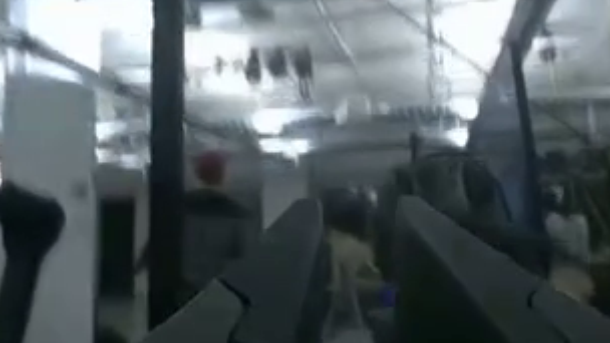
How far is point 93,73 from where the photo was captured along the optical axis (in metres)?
4.76

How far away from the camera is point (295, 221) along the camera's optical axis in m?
0.10

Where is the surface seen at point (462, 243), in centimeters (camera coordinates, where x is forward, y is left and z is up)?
(8.8, -2.1, -0.9)

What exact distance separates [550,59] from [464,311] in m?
5.27

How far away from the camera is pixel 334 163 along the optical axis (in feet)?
16.29

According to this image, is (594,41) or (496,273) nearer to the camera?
(496,273)

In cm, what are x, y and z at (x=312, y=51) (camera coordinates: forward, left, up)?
(503.0, -4.8, 94.5)

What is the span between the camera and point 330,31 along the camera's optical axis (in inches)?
189.05

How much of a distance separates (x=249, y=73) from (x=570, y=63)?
2.46 meters

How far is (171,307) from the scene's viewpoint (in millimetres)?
835

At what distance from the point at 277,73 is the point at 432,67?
3.926 feet

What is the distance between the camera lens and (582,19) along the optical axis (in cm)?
463.0

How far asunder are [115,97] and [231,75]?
0.89 m

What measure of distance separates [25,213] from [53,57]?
399.9 cm

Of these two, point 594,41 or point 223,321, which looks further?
point 594,41

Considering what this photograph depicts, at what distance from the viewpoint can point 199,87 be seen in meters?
4.94

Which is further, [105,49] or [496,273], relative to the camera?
[105,49]

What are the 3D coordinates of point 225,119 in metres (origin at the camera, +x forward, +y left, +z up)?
(4.948, 0.611, 0.405)

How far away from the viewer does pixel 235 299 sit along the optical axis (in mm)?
71

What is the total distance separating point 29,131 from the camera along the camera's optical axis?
441.9 centimetres

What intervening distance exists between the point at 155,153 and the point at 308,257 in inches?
31.71
